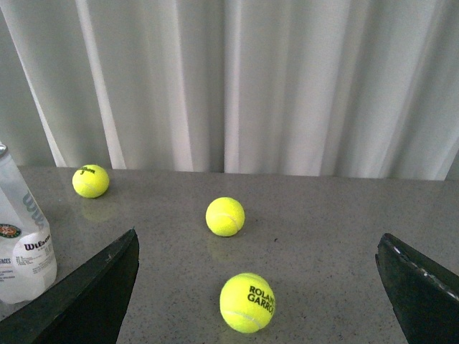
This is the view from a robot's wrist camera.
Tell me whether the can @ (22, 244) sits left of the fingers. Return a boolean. True
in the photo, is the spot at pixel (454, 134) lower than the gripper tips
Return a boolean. False.
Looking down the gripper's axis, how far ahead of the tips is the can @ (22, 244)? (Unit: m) 0.177 meters.
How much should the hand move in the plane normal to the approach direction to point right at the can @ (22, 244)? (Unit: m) Left by 0.259 meters, down by 0.174 meters.
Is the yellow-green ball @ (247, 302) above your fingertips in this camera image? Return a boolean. False.
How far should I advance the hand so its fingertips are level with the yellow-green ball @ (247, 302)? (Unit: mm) 130 millimeters.
